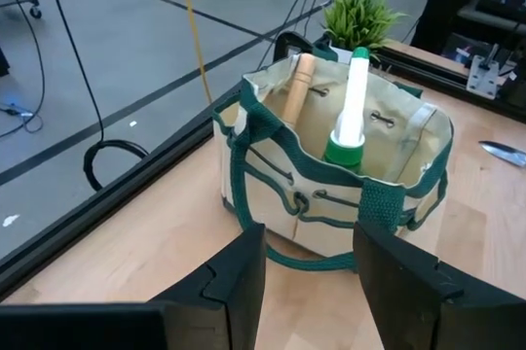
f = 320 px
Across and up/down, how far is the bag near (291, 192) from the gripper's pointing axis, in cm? Left 0.1 centimeters and down 3.3 centimeters.
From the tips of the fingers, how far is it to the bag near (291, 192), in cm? 12.0 centimeters.
